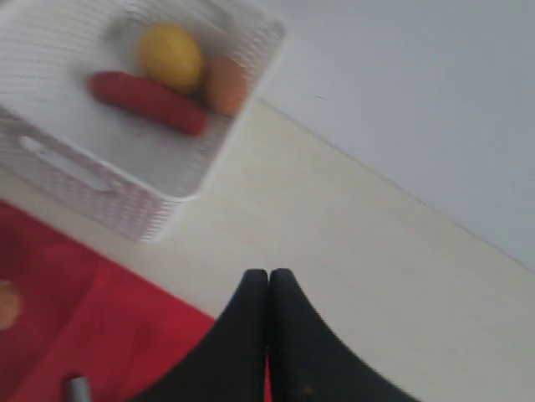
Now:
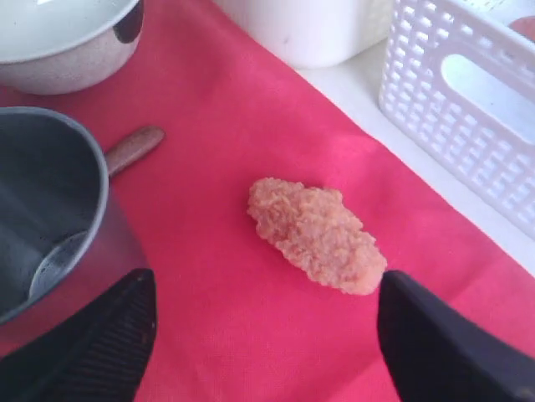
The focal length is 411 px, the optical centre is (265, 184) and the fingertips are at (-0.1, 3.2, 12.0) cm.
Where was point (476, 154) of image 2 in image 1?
[74, 194]
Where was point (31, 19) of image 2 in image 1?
out of view
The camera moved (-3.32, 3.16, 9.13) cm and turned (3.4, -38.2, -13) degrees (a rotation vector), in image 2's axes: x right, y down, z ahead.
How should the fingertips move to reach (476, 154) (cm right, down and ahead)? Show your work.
Match in image 1: (74, 194)
Lens distortion: small
Without the rotation = (74, 194) rotated by (-3.4, 38.2, 13) degrees = (359, 208)
Parallax in x = 359 - 476 = -117 px
Pixels from centre = 359 - 265 = 94 px
Depth = (focal length * move right - pixels from centre * move ahead) / parallax = (411 * (-3.32) - 94 * 9.13) / (-117) = (-1364.52 - 858.22) / (-117) = -2222.74 / (-117) = 19.0 cm
Right of the camera ~ 9.6 cm
Down from the camera ~ -1.4 cm
From the fingertips = (right, down, depth) - fingertips = (9.6, -1.4, 19.0) - (-0.1, 3.2, 12.0) = (9.7, -4.6, 7.0) cm
Between the fingers? no
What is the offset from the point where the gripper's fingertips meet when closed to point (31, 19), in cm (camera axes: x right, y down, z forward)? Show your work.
Match in image 1: out of view, so can't triangulate
Estimated depth ~ 27.8 cm
Right of the camera ~ -15.7 cm
Down from the camera ~ -11.0 cm
From the fingertips = (right, down, depth) - fingertips = (-15.7, -11.0, 27.8) - (-0.1, 3.2, 12.0) = (-15.6, -14.2, 15.8) cm
Between the fingers? no
